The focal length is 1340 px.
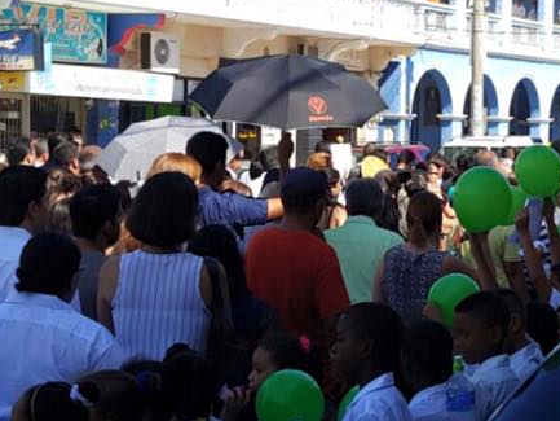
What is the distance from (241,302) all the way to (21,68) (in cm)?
1443

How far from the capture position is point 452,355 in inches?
188

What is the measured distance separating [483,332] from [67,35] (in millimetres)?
16740

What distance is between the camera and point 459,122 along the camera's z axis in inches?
1295

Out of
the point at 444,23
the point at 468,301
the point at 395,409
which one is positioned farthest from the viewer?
the point at 444,23

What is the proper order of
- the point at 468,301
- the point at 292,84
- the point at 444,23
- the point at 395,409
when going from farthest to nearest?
the point at 444,23
the point at 292,84
the point at 468,301
the point at 395,409

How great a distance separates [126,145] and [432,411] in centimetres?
724

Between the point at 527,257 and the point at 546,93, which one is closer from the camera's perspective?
the point at 527,257

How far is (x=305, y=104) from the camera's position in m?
10.2

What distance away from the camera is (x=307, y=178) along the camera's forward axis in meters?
6.41

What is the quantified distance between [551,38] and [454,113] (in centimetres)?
559

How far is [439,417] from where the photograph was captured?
15.3 feet

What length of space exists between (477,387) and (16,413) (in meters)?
1.84

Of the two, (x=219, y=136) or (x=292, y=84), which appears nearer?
(x=219, y=136)

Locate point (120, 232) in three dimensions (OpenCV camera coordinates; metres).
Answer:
(-0.77, 0.11, 6.57)

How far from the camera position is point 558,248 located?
8.00m

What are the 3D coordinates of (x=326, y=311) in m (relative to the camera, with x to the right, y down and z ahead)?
(0.22, 0.47, 6.21)

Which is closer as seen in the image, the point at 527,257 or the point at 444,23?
the point at 527,257

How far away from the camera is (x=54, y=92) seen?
2032 centimetres

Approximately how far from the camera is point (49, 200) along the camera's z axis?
7.78m

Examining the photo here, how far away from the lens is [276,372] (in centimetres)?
475

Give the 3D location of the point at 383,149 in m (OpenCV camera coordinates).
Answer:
(1.72, -1.01, 22.20)

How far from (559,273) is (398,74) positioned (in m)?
23.2
